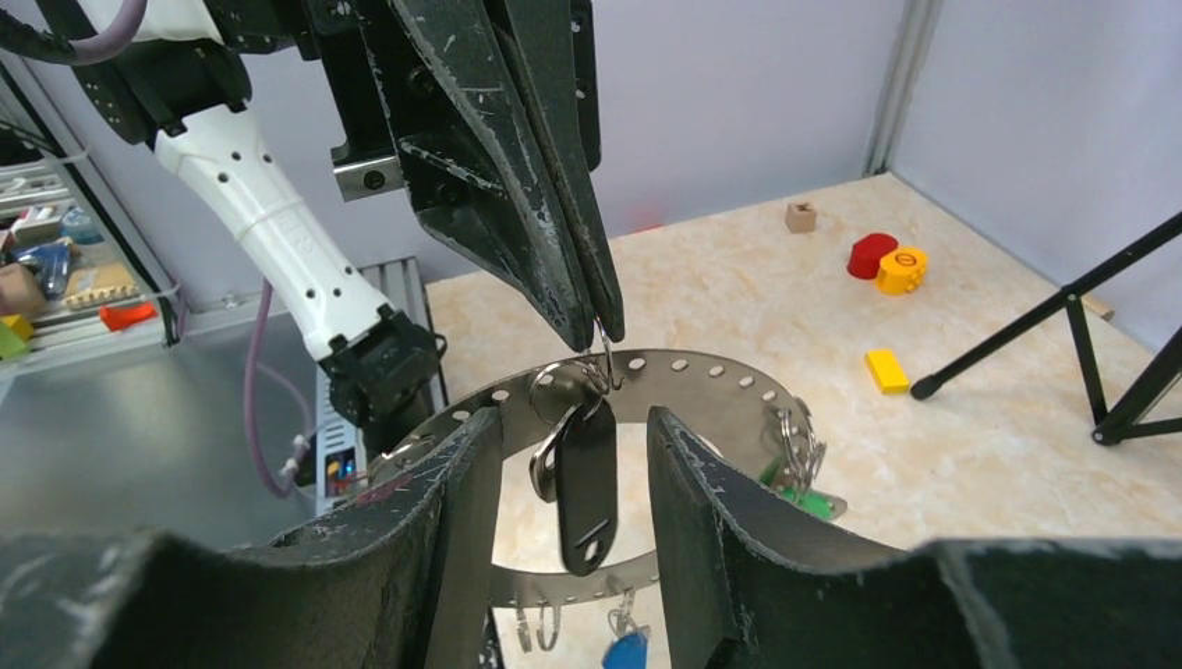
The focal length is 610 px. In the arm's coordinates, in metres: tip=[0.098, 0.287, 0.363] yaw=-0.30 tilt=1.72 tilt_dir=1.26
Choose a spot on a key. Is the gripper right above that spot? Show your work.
Key: pixel (584, 442)
Spot straight below the gripper: (575, 421)
Offset right in the image: about 0.001 m
Offset up in the image: about 0.004 m
Image right, in the arm's axes = (cos(yaw), sin(yaw)) = (cos(-0.30), sin(-0.30)) = (0.955, -0.296)
Image up, in the arm's axes = (-sin(yaw), cos(yaw)) = (0.296, 0.955)
Move = offset right * image right + offset up * image up = 0.001 * (0.955, -0.296) + 0.004 * (0.296, 0.955) = (0.002, 0.004) m
New position = tip + move = (0.098, 0.287) + (0.002, 0.004) = (0.100, 0.291) m
Length of the move = sqrt(0.002^2 + 0.004^2) = 0.004 m
Lined up (within 0.02 m)? 0.004 < 0.02, so yes
